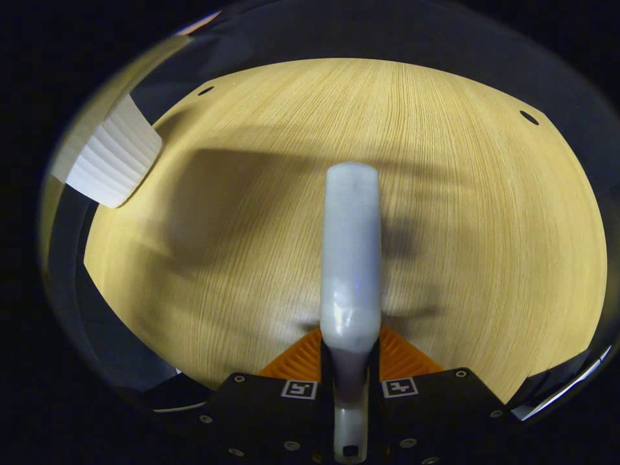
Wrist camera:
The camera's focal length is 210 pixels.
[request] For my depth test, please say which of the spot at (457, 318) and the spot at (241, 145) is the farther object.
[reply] The spot at (241, 145).
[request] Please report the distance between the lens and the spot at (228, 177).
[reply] 206 millimeters.
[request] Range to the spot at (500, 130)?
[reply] 167 millimeters.
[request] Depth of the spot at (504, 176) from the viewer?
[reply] 147 millimeters.
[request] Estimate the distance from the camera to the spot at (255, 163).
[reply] 205 millimeters.
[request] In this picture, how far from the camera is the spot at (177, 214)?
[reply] 208 millimeters.
